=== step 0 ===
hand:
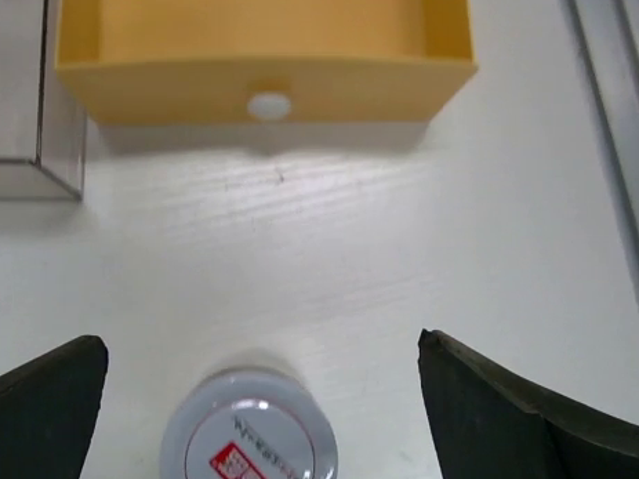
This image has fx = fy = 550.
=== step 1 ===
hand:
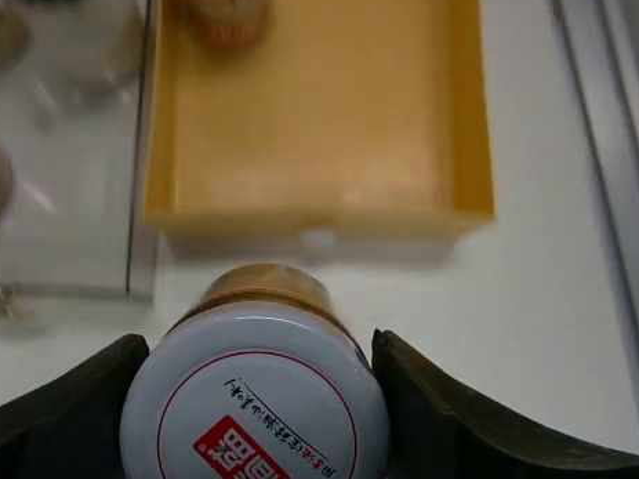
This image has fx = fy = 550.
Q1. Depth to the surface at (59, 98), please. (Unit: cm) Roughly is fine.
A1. Around 34 cm.

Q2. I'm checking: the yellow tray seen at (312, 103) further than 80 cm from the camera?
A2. No.

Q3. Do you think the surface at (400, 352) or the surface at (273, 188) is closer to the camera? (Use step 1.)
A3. The surface at (400, 352).

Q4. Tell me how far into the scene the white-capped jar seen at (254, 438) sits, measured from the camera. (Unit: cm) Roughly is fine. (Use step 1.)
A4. Around 11 cm.

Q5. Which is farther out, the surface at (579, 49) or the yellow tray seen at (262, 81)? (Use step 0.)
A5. The surface at (579, 49).

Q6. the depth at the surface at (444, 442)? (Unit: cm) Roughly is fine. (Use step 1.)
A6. Around 8 cm.

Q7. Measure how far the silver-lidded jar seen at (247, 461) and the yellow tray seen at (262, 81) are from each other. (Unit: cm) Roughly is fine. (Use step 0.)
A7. Around 16 cm.

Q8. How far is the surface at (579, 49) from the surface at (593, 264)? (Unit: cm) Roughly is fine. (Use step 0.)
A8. Around 13 cm.

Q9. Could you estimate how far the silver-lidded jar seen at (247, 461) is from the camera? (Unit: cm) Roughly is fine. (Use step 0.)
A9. Around 18 cm.

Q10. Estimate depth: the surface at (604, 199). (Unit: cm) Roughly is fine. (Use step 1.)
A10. Around 37 cm.

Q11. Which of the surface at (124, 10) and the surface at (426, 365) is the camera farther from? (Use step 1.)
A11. The surface at (124, 10).

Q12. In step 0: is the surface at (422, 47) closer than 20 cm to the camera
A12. No.

